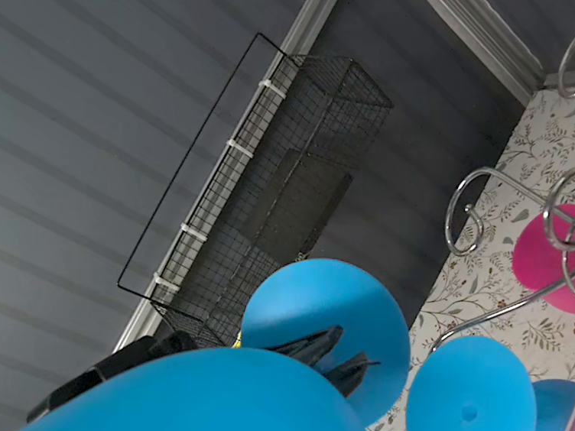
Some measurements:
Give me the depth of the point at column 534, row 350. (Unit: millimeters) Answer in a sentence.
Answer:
It's roughly 589 mm from the lens.
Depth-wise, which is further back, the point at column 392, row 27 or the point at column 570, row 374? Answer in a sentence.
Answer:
I think the point at column 392, row 27.
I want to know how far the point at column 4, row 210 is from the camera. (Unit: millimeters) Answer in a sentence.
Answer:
The depth is 680 mm.
